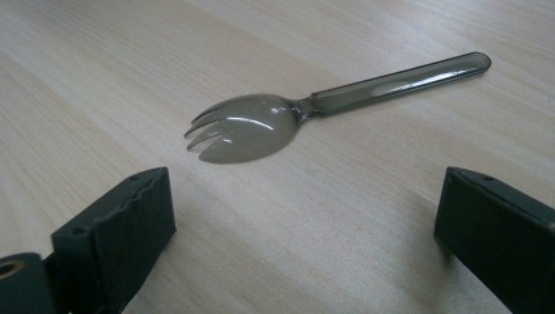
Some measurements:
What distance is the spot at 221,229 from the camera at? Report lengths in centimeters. Approx. 10.1 centimeters.
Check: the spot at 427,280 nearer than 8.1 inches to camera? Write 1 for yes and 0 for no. 1
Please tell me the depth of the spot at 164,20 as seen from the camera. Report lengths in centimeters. Approx. 15.0 centimeters.
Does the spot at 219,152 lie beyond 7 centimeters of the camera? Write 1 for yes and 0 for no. 1
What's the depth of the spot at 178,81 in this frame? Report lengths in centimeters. Approx. 13.1 centimeters.
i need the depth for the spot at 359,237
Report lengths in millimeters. Approx. 100 millimeters.
